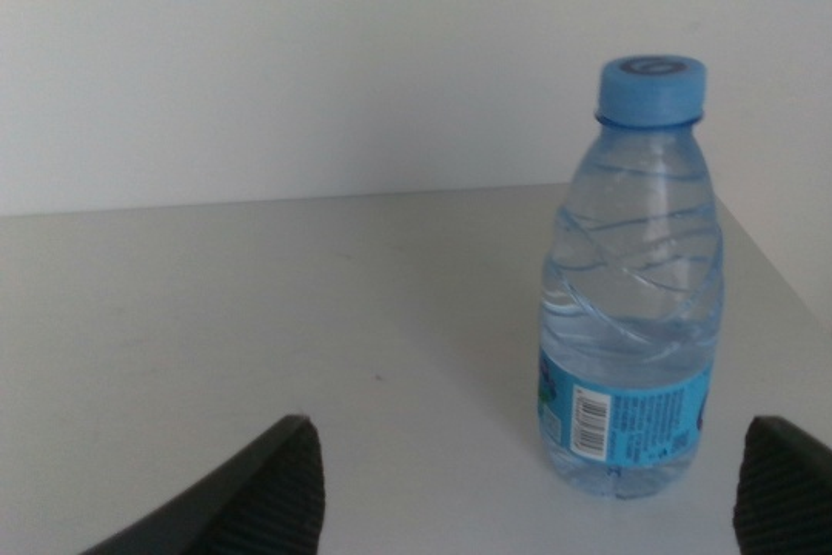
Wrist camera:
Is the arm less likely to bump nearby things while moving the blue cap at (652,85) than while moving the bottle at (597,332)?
yes
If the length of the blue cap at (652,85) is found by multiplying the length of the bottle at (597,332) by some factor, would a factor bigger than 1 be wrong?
yes
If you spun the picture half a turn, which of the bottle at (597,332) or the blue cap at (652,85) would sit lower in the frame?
the blue cap
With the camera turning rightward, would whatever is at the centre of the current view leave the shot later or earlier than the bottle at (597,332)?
earlier
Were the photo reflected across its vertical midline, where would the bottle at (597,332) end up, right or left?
left
